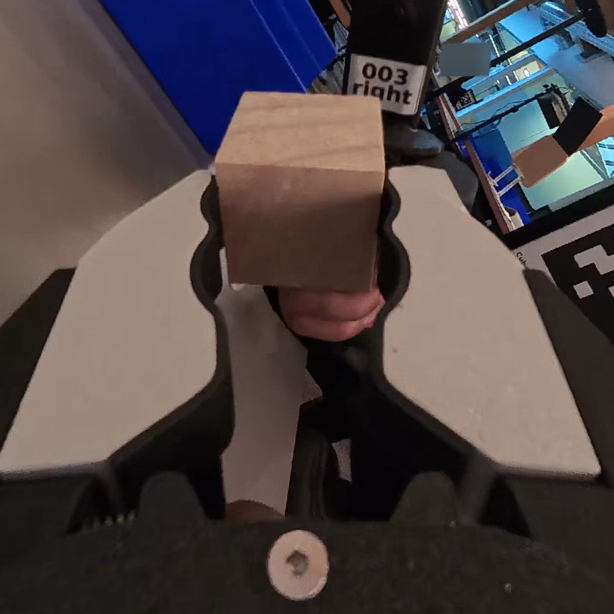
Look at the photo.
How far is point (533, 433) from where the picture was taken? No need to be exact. 0.07 meters.
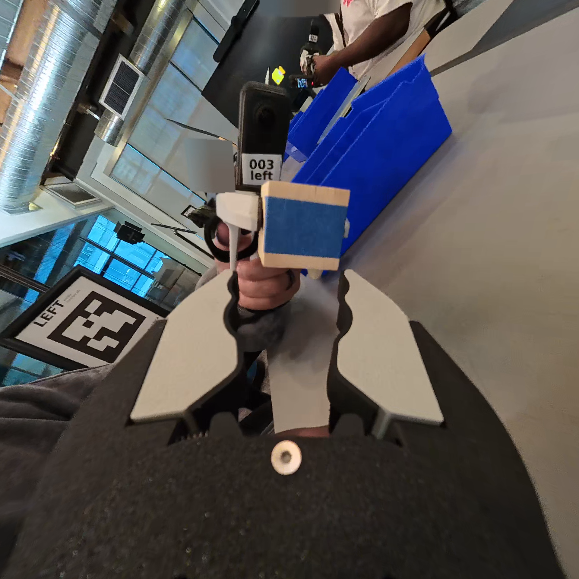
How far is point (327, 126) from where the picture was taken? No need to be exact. 0.77 meters.
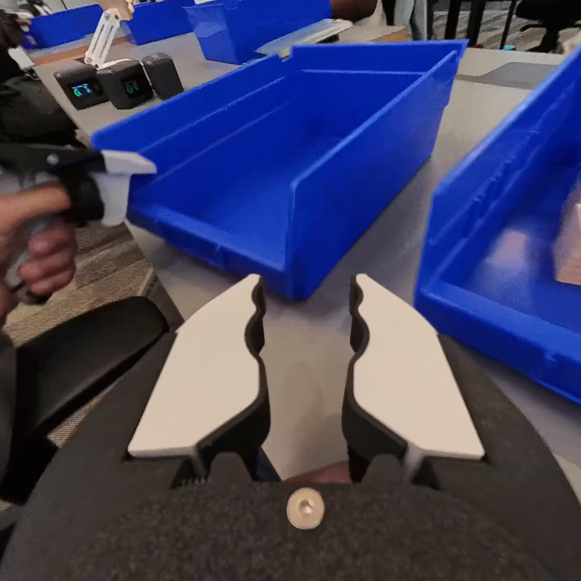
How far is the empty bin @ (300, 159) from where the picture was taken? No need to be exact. 0.40 meters.
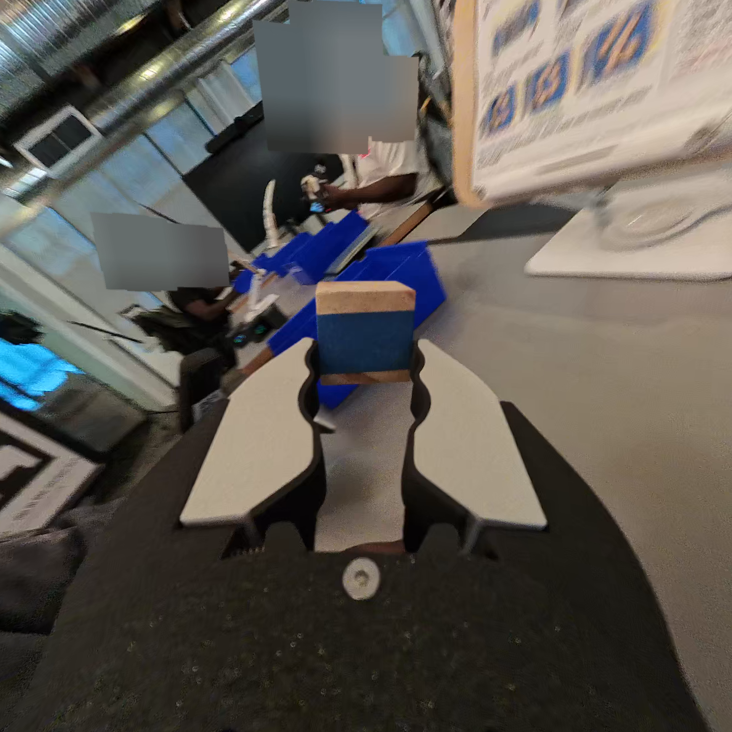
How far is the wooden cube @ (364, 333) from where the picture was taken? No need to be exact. 0.12 meters.
